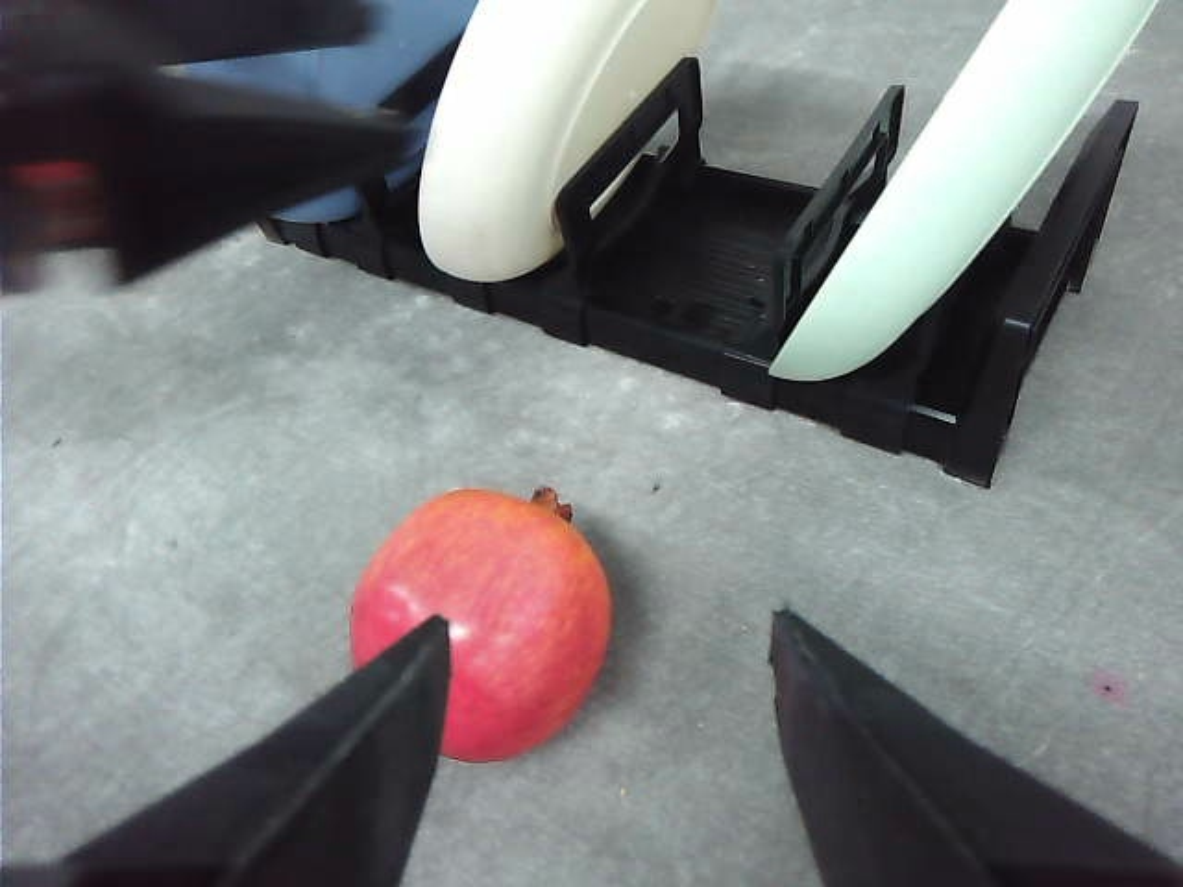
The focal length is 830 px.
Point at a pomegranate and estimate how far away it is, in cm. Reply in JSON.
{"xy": [494, 562], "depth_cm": 23.2}
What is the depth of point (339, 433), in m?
0.371
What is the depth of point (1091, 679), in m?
0.249
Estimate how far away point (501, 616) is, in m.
0.226
